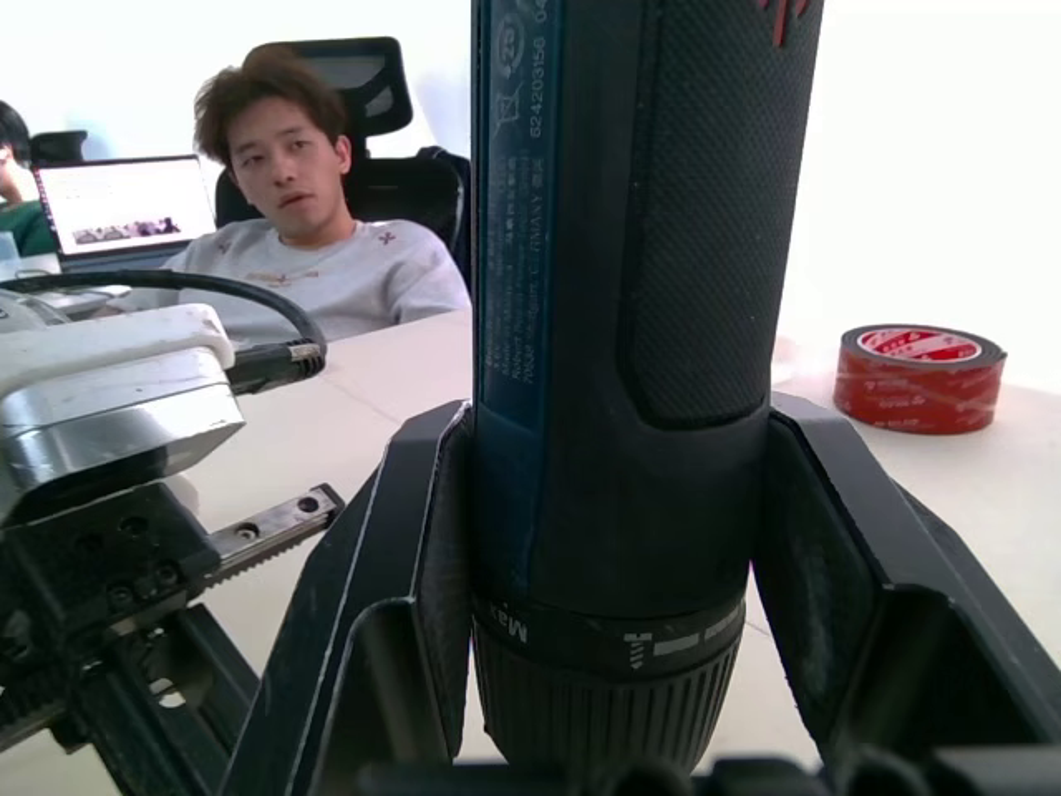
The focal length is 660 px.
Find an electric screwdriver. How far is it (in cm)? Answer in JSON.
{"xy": [639, 125], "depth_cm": 6.0}
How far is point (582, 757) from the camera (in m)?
0.08
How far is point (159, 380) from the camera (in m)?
0.11
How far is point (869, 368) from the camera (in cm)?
51.4
